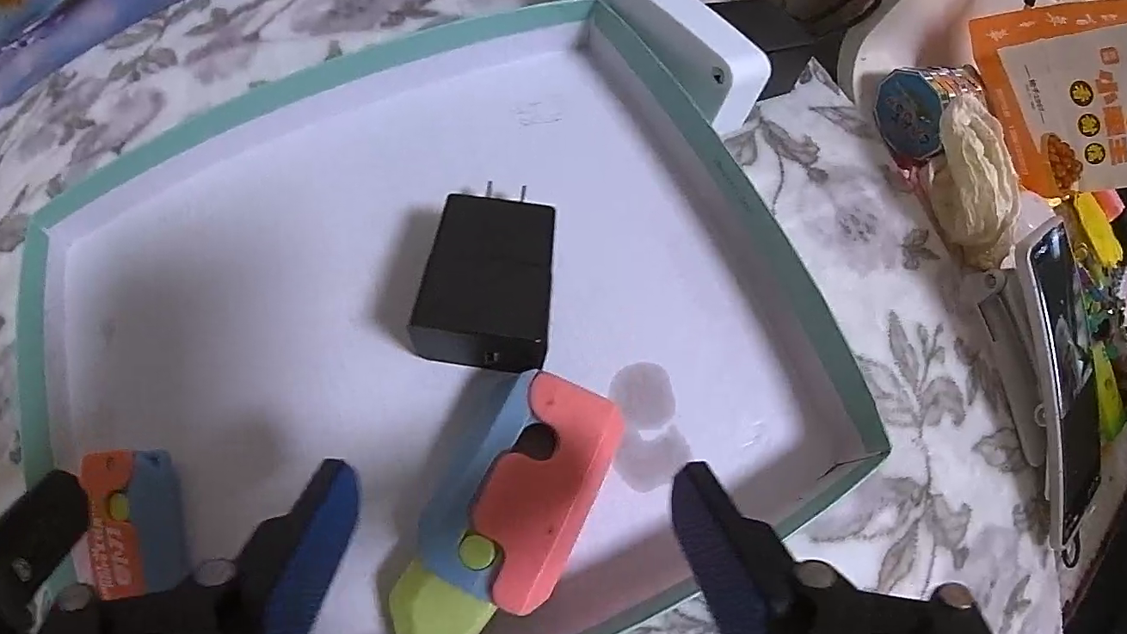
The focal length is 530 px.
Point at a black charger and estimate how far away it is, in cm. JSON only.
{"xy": [488, 286], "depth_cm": 15.9}
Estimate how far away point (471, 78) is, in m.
0.226
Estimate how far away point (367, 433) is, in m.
0.170
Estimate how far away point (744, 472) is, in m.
0.168
